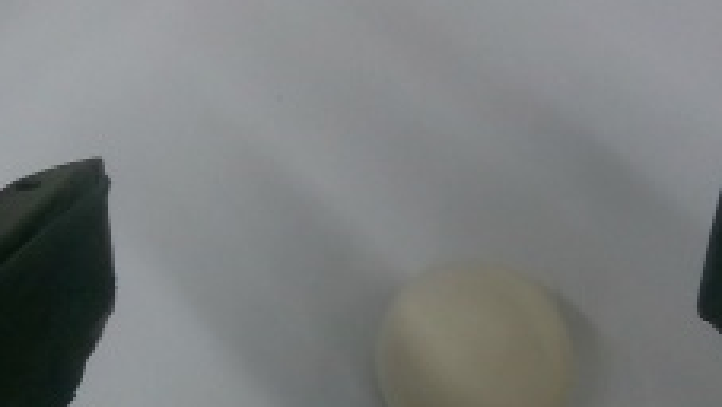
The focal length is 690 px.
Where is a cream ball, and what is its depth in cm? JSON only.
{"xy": [475, 360], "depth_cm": 16.0}
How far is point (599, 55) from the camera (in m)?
0.196
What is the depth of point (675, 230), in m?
0.174
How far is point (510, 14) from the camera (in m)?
0.204
